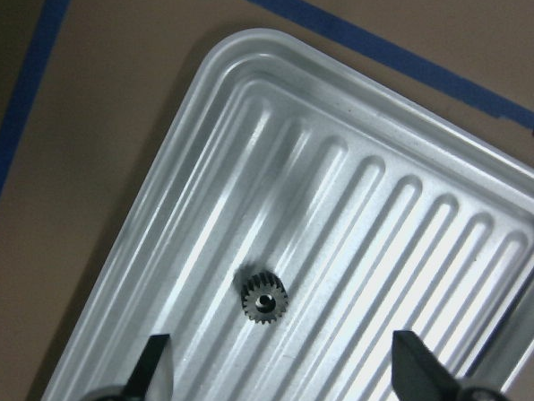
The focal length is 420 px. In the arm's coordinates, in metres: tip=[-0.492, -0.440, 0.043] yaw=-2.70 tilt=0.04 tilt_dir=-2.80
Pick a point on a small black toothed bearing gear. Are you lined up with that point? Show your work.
Small black toothed bearing gear: at (263, 295)
Going straight down, the gripper lands at: (272, 315)
Gap right in the image ≈ -0.004 m
Gap up in the image ≈ 0.008 m
Image right, in the arm's axes = (cos(yaw), sin(yaw)) = (cos(-2.70), sin(-2.70)) = (-0.904, -0.427)
Image up, in the arm's axes = (-sin(yaw), cos(yaw)) = (0.427, -0.904)
Move = gap right × image right + gap up × image up = -0.004 × (-0.904, -0.427) + 0.008 × (0.427, -0.904) = (0.007, -0.006) m
Target = tip + move = (-0.492, -0.440) + (0.007, -0.006) = (-0.485, -0.446) m
Length of the move = √(0.007² + (-0.006)²) = 0.009 m
Lined up (within 0.02 m)? 0.009 < 0.02, so yes
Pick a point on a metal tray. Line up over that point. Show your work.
Metal tray: at (296, 169)
Going straight down, the gripper lands at: (272, 315)
Gap right in the image ≈ 0.012 m
Gap up in the image ≈ 0.066 m
Image right, in the arm's axes = (cos(yaw), sin(yaw)) = (cos(-2.70), sin(-2.70)) = (-0.904, -0.427)
Image up, in the arm's axes = (-sin(yaw), cos(yaw)) = (0.427, -0.904)
Move = gap right × image right + gap up × image up = 0.012 × (-0.904, -0.427) + 0.066 × (0.427, -0.904) = (0.017, -0.065) m
Target = tip + move = (-0.492, -0.440) + (0.017, -0.065) = (-0.475, -0.505) m
Length of the move = √(0.017² + (-0.065)²) = 0.067 m
Lined up to begin with (within 0.02 m)? 0.067 ≥ 0.02, so no
